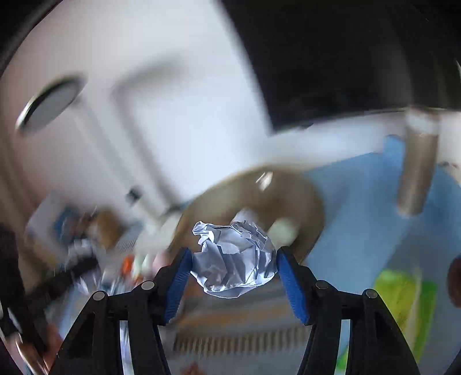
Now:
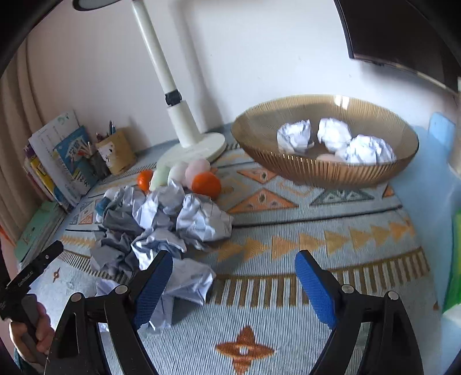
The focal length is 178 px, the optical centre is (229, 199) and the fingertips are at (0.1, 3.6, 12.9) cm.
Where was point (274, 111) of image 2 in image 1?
[212, 199]
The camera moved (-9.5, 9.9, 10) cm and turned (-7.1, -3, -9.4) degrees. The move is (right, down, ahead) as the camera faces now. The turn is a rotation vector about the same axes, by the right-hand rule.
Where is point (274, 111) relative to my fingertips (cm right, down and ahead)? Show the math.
Match in image 1: (212, 199)
Lens distortion: too large to triangulate
Depth by eye ≈ 29.2 cm
Right of the camera ≈ 8.3 cm
Down from the camera ≈ -16.1 cm
Offset = (right, down, depth) - fingertips = (8.3, -16.1, 29.2) - (0.1, 3.6, 12.9) = (8.2, -19.7, 16.3) cm
Is that point where the fingertips would close? no
